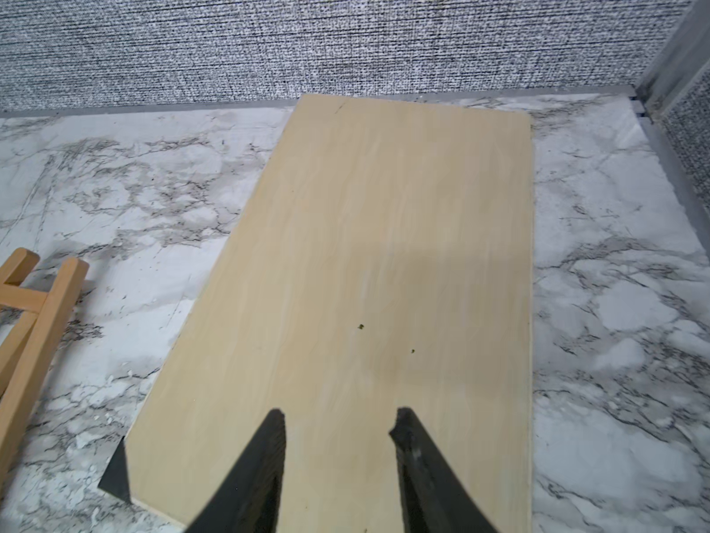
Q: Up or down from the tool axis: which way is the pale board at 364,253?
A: down
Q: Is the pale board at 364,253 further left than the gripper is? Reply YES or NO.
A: NO
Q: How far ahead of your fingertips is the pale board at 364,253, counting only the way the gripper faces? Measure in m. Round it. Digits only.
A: 0.21
